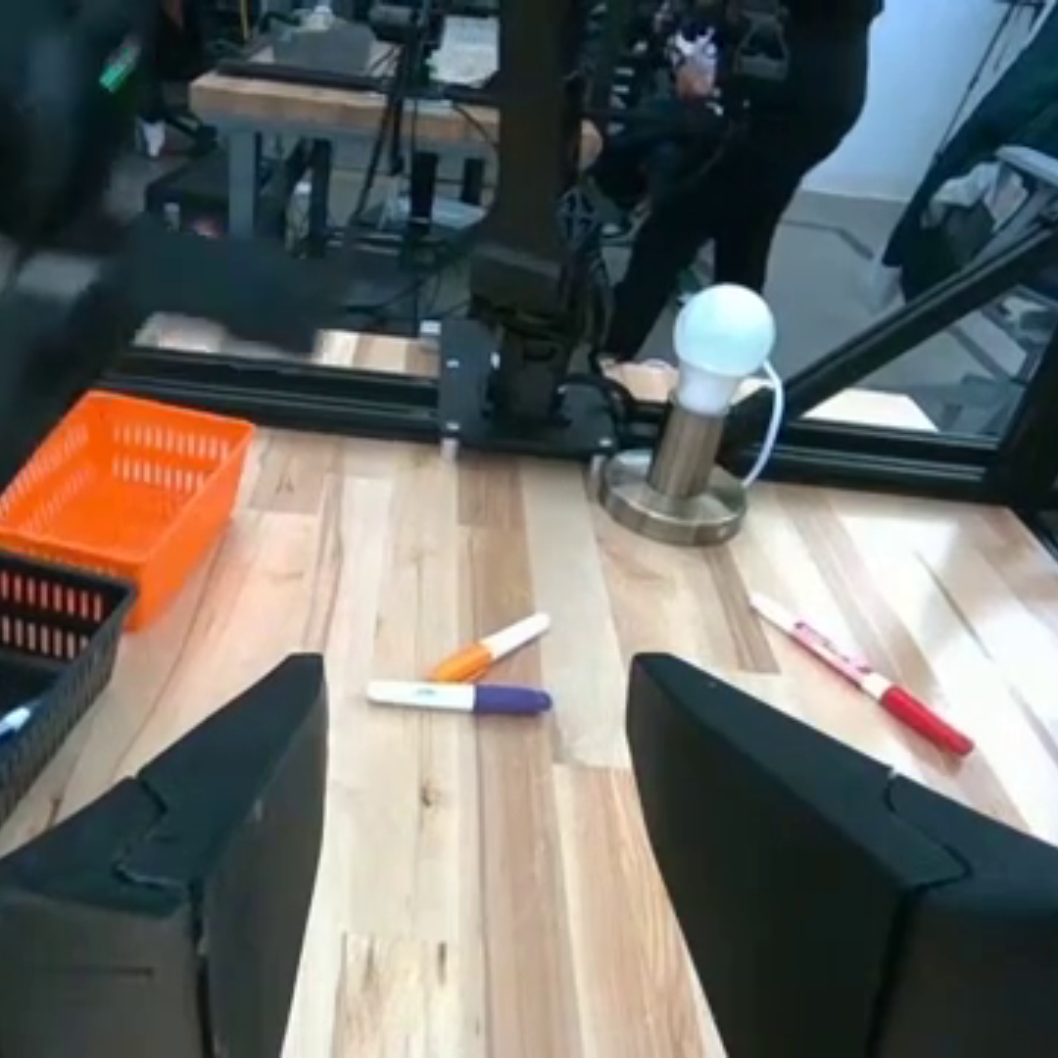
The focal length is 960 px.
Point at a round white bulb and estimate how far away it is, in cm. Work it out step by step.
Position in the image: (724, 324)
Opposite edges: (724, 286), (724, 409)
Size in pixels = 409 - 286 = 123 px
Actual size ≈ 7.4 cm
Distance from the camera = focal length × actual size / size in pixels = 960 × 7.4 / 123 = 57.8 cm
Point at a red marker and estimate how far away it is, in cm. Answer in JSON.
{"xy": [900, 703], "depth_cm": 48.5}
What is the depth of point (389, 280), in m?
2.64
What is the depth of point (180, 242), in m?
0.23
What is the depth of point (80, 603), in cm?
44.1
